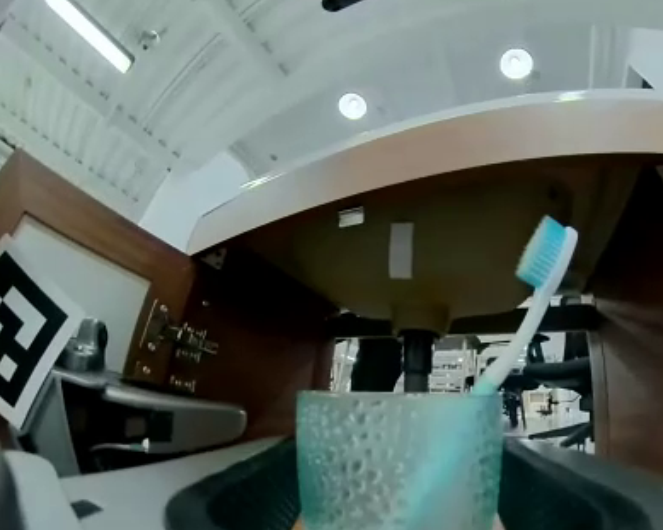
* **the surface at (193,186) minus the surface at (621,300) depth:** 2.990 meters.
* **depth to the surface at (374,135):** 0.241 meters.
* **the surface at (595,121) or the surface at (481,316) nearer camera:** The surface at (595,121).
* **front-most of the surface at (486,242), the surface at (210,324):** The surface at (486,242).
